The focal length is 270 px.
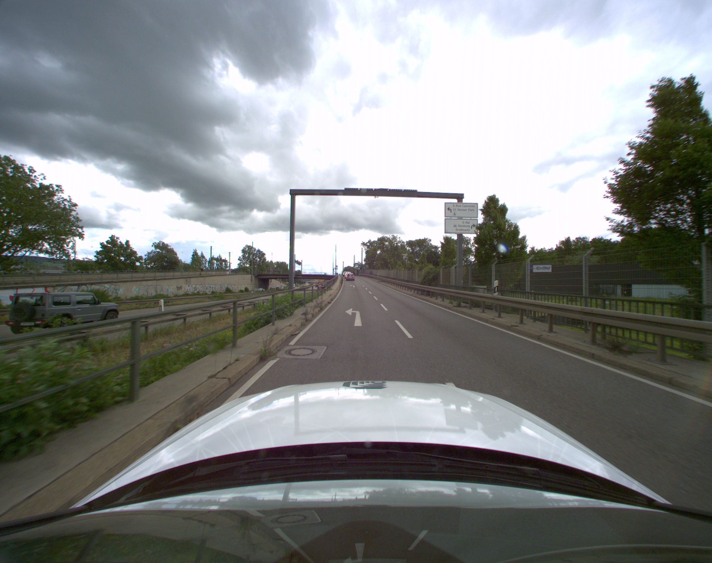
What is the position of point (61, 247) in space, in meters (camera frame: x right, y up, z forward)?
(-39.85, 4.28, 35.40)

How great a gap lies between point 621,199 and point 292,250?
15.2 meters

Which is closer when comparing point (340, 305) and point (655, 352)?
point (655, 352)

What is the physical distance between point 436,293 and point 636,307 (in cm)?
1220

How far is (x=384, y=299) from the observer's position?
18934mm

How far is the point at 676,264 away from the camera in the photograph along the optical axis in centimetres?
558

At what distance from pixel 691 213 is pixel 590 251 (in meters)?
2.57

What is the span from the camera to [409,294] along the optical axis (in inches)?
927

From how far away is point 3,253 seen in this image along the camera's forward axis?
3300 cm

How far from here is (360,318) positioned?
34.1 ft

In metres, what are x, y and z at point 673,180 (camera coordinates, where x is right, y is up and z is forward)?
(5.57, 1.75, 4.76)

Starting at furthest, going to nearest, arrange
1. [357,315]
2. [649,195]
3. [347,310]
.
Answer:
[347,310], [357,315], [649,195]

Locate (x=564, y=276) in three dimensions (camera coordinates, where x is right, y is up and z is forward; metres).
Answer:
(6.13, 0.10, 8.01)

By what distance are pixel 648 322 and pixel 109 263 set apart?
2692 inches

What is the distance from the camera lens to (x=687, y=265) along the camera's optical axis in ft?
16.6

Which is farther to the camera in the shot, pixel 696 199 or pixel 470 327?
pixel 470 327

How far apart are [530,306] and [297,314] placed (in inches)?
322

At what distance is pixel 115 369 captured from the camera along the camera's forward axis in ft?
9.39

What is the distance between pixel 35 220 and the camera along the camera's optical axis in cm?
3527

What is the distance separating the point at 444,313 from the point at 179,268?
3125 inches

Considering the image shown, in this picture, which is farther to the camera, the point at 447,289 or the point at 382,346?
the point at 447,289

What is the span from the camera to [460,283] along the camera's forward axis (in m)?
16.3

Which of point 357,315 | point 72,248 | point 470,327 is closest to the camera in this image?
point 470,327
